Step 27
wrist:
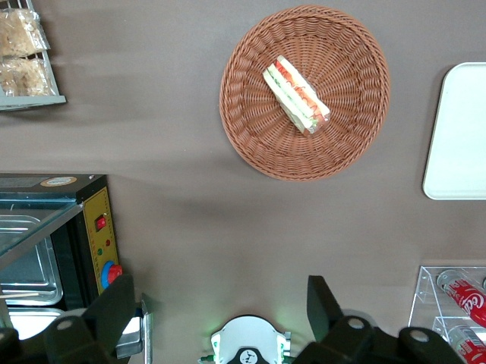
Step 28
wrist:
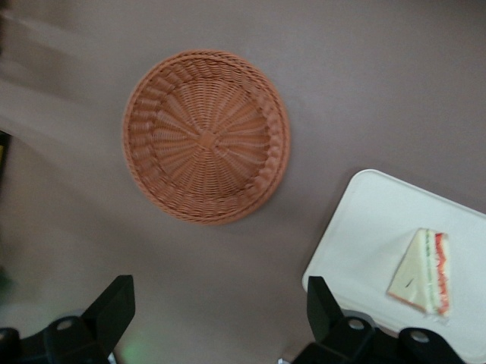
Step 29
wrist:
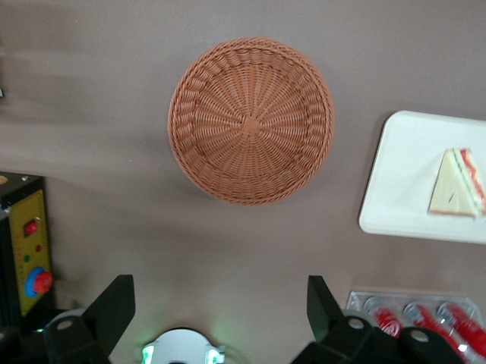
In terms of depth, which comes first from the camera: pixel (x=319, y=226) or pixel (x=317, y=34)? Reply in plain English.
Of the two, pixel (x=319, y=226) and pixel (x=317, y=34), the one nearest the camera is pixel (x=317, y=34).

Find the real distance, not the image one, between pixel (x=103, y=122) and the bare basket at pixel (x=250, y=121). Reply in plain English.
Pixel (x=103, y=122) and the bare basket at pixel (x=250, y=121) sit about 0.279 meters from each other.

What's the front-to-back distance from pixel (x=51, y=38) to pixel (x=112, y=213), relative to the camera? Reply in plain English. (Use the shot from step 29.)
Pixel (x=112, y=213) is more remote from the camera than pixel (x=51, y=38) by 0.111 meters.

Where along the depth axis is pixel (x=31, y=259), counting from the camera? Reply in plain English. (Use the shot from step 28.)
Pixel (x=31, y=259) sits 0.655 meters from the camera.

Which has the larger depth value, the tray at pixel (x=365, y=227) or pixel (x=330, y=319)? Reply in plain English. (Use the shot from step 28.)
Of the pair the tray at pixel (x=365, y=227) and pixel (x=330, y=319), the one farther out is the tray at pixel (x=365, y=227).

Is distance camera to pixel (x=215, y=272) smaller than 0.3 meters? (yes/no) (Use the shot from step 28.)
no

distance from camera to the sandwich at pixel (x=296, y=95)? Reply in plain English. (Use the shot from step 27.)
Looking through the camera, the sandwich at pixel (x=296, y=95) is about 0.462 meters away.

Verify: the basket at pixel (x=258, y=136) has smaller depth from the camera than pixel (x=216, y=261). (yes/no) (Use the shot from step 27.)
yes

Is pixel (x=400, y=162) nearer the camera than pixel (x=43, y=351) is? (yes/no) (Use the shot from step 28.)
no

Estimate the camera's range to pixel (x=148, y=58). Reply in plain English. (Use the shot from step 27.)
Measured from the camera, pixel (x=148, y=58) is 0.546 meters away.

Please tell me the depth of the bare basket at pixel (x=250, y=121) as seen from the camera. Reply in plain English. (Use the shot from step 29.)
From where the picture was taken, the bare basket at pixel (x=250, y=121) is about 0.555 meters away.

